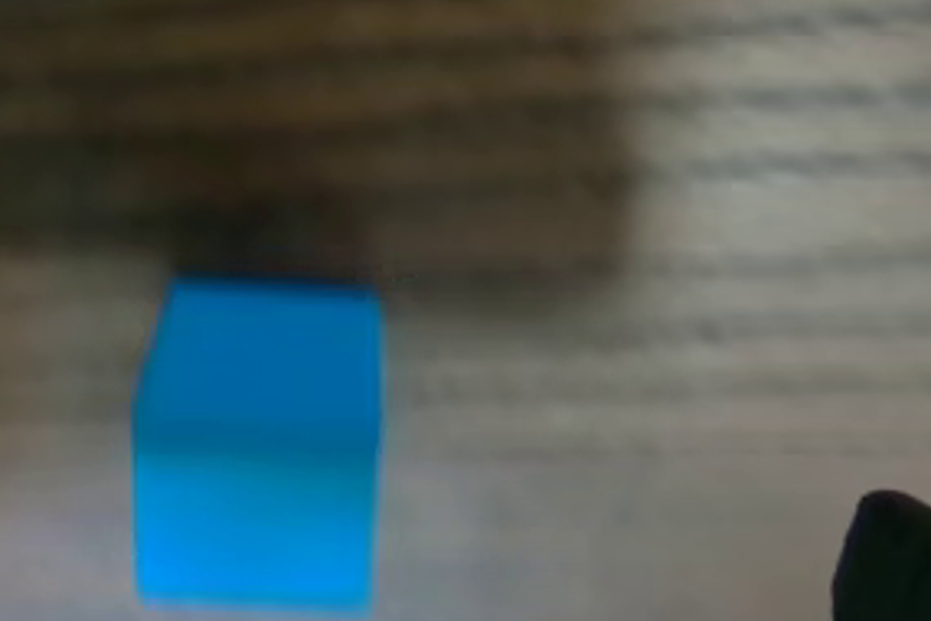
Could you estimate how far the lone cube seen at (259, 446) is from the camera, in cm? 10.8 centimeters.
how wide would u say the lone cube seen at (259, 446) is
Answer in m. 0.025 meters.
